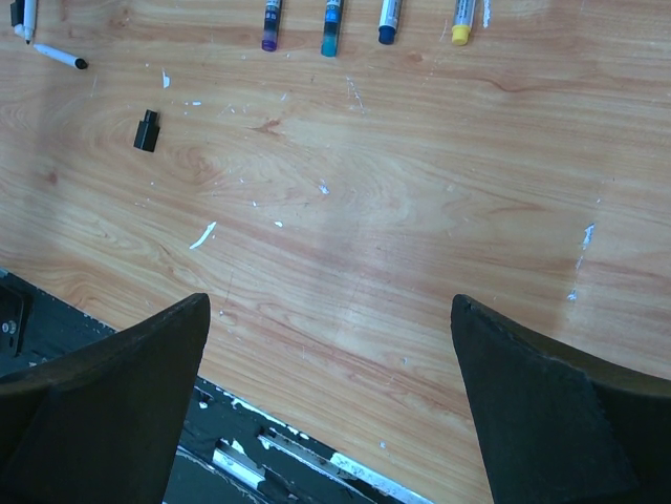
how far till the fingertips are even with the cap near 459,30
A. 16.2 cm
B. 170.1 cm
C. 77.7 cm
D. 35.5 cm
A
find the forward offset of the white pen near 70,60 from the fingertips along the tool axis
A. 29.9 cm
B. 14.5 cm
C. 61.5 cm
A
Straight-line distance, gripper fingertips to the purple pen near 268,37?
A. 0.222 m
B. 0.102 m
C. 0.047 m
A
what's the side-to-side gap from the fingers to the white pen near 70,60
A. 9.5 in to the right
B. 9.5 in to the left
B
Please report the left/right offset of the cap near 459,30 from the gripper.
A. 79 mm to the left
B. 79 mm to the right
B
